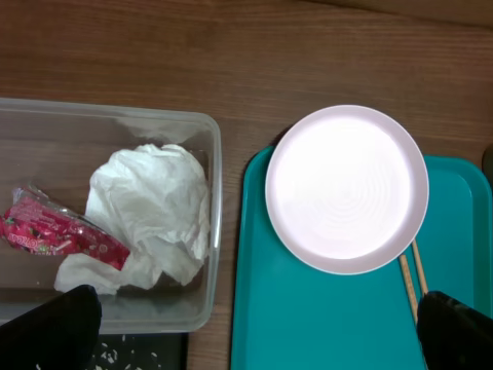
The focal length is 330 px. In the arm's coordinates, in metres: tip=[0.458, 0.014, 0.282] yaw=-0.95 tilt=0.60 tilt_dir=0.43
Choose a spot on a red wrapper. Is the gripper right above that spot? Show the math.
Red wrapper: pixel (41, 227)
Where the gripper would land: (227, 249)
Offset right in the image ~ -0.183 m
Offset up in the image ~ 0.023 m
Image right, in the arm's axes = (cos(yaw), sin(yaw)) = (cos(-0.95), sin(-0.95)) = (0.582, -0.813)
Image up, in the arm's axes = (-sin(yaw), cos(yaw)) = (0.813, 0.582)
Move = offset right * image right + offset up * image up = -0.183 * (0.582, -0.813) + 0.023 * (0.813, 0.582) = (-0.088, 0.162) m
Target = tip + move = (0.458, 0.014) + (-0.088, 0.162) = (0.370, 0.176) m
Distance to move = sqrt((-0.088)**2 + 0.162**2) = 0.184 m
Lined up (within 0.02 m)? 0.184 >= 0.02, so no
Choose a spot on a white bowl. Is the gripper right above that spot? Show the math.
White bowl: pixel (347, 179)
Where the gripper would land: (227, 249)
Offset right in the image ~ 0.138 m
Offset up in the image ~ 0.082 m
Image right, in the arm's axes = (cos(yaw), sin(yaw)) = (cos(-0.95), sin(-0.95)) = (0.582, -0.813)
Image up, in the arm's axes = (-sin(yaw), cos(yaw)) = (0.813, 0.582)
Move = offset right * image right + offset up * image up = 0.138 * (0.582, -0.813) + 0.082 * (0.813, 0.582) = (0.147, -0.064) m
Target = tip + move = (0.458, 0.014) + (0.147, -0.064) = (0.605, -0.050) m
Distance to move = sqrt(0.147**2 + (-0.064)**2) = 0.160 m
Lined up (within 0.02 m)? 0.160 >= 0.02, so no
